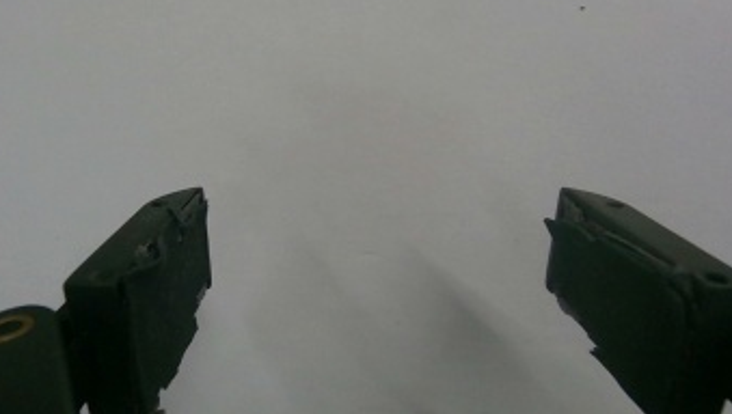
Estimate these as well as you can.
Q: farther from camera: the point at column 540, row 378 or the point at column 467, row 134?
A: The point at column 467, row 134.
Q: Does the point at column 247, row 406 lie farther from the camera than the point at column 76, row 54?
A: No.
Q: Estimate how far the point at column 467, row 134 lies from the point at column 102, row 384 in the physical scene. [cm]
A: ~12.6 cm.
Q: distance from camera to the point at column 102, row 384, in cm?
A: ~6.4 cm.
